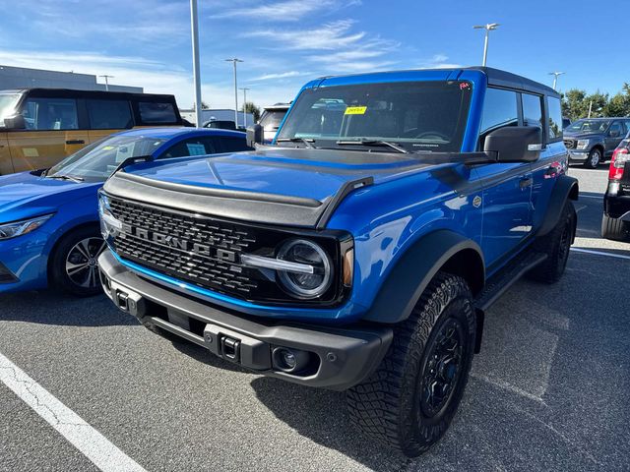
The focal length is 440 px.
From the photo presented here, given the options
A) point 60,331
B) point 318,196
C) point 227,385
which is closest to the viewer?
point 318,196

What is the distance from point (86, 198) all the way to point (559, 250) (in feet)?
15.1

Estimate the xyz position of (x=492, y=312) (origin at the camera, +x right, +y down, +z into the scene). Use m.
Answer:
(1.59, 0.68, 3.94)

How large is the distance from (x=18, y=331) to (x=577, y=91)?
72.0 m

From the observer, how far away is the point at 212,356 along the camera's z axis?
10.3 feet

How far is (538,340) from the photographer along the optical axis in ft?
11.1

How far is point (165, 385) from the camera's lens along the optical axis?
2.77 m

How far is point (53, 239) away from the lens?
151 inches

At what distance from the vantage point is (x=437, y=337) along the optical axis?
2.13 metres

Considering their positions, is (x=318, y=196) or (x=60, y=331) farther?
(x=60, y=331)

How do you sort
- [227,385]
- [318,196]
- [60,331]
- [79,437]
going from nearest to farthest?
1. [318,196]
2. [79,437]
3. [227,385]
4. [60,331]

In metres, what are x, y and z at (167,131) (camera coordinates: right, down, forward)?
(-1.74, -1.24, 5.20)

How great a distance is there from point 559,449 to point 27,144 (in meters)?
8.51

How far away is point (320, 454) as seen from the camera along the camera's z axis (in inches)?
86.8

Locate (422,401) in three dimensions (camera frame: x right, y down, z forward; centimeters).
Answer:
(52, 80, 213)

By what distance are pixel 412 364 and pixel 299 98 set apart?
2572mm

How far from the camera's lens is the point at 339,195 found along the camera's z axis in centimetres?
179

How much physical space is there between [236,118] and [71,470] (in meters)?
45.1

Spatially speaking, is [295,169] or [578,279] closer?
[295,169]

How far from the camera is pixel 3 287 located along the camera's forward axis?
3.69 meters

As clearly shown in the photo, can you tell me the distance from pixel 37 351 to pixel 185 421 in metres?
1.50

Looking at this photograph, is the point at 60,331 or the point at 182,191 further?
the point at 60,331

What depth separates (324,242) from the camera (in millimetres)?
1738
